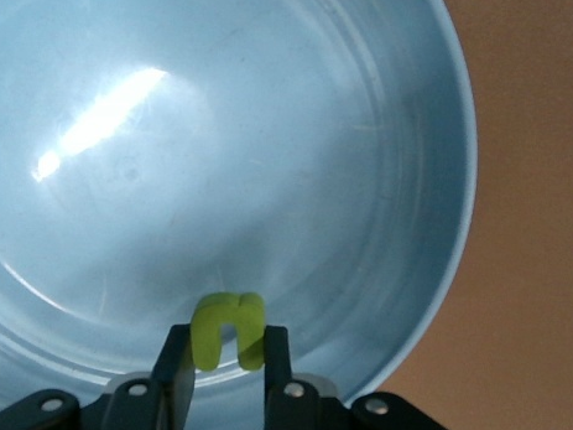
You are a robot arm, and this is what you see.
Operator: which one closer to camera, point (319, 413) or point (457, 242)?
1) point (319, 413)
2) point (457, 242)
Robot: 1)
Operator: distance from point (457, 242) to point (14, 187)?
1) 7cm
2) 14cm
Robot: 2)
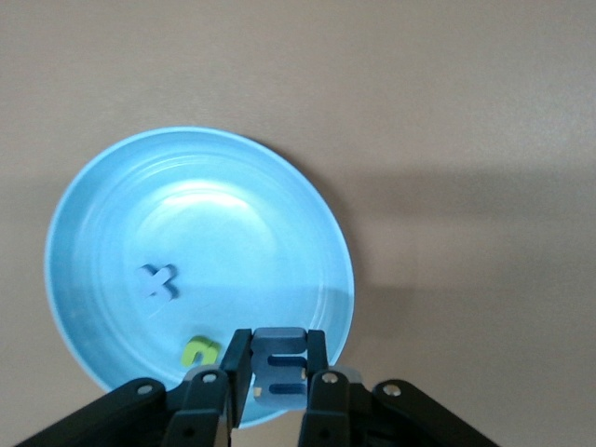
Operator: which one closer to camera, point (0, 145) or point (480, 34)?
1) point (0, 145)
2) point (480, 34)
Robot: 2)
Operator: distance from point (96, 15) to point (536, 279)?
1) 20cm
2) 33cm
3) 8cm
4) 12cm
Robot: 2)
